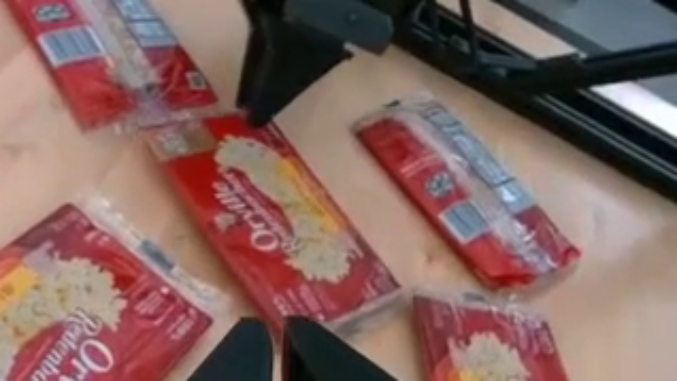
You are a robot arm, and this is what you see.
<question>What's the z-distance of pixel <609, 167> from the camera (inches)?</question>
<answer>26in</answer>
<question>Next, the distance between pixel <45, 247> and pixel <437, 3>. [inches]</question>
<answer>18in</answer>
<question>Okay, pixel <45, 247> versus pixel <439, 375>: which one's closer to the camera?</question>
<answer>pixel <45, 247></answer>
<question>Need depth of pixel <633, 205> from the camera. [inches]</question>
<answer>25in</answer>
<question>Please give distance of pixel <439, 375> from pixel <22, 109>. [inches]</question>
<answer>11in</answer>
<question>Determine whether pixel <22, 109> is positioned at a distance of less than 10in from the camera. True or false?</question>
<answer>false</answer>
